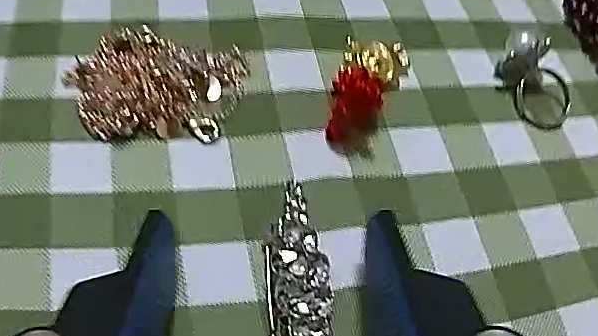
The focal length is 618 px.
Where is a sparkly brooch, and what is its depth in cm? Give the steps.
Pixel: (299, 292)
Endpoints: (266, 293), (332, 290)
Size in pixels = √((332 - 266)² + (293 - 290)²) = 66 px
Physical size ≈ 1.3 cm
Depth = focal length × physical size / size in pixels = 618 × 1.3 / 66 = 12.2 cm
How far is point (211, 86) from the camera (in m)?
0.159
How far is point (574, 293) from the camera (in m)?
0.132
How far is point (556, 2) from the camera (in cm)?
21.2
